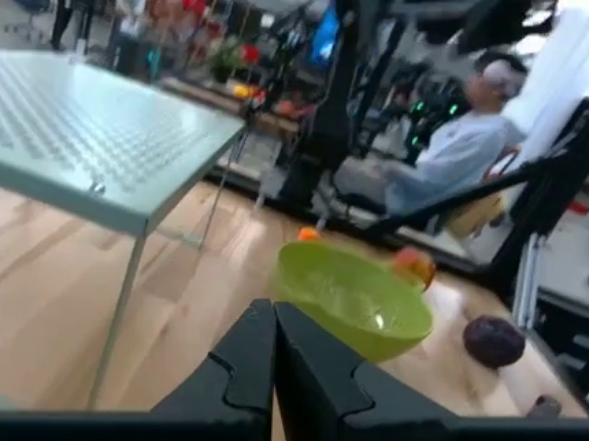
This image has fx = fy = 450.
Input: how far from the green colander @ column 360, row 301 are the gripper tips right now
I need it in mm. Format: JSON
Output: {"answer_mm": 362}
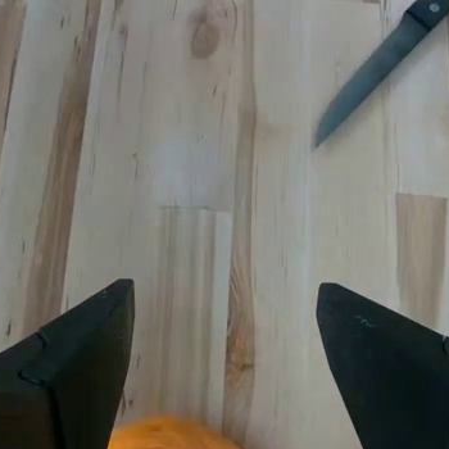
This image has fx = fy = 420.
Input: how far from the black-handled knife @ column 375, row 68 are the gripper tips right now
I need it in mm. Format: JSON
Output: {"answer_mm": 213}
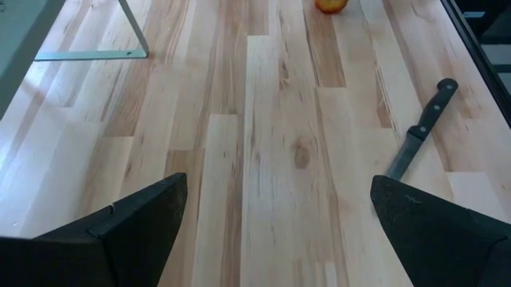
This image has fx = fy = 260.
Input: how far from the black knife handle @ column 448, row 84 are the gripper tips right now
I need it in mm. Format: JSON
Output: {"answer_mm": 330}
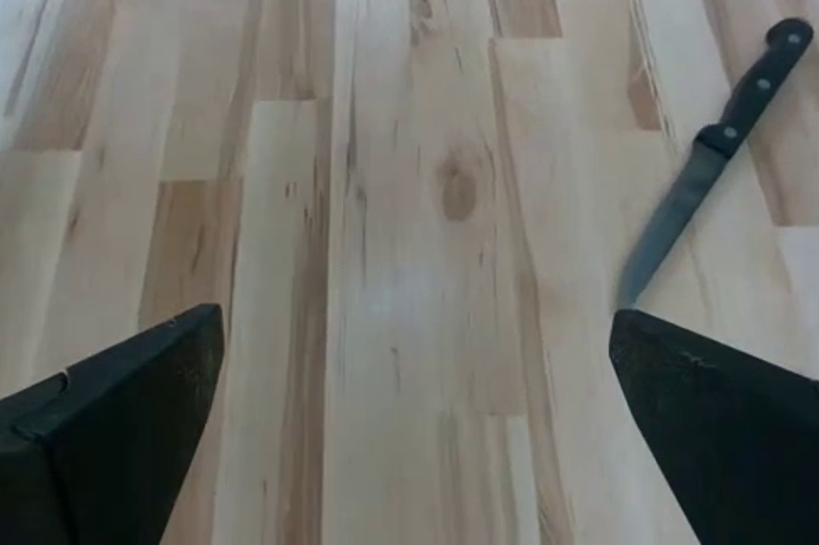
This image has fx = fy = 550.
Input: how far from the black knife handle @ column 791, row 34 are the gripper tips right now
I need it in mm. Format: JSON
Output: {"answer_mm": 327}
